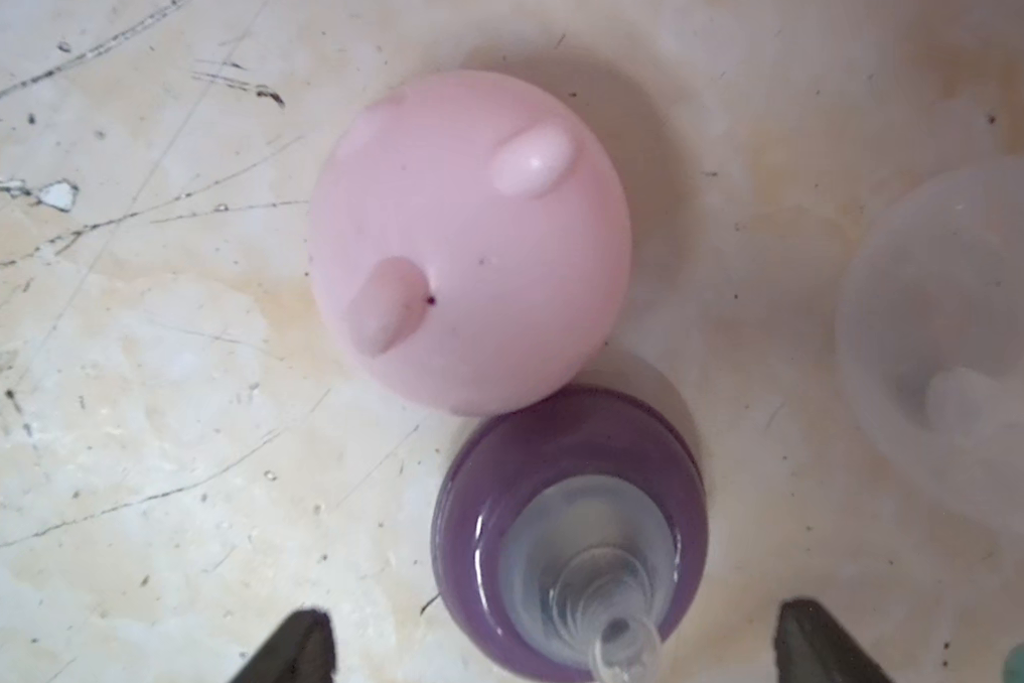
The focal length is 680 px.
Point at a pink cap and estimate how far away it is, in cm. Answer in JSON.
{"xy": [463, 242], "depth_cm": 11.3}
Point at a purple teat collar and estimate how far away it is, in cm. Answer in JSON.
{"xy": [483, 524], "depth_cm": 15.1}
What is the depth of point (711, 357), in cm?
17.9
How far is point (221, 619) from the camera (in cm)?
16.1
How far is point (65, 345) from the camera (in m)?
0.149
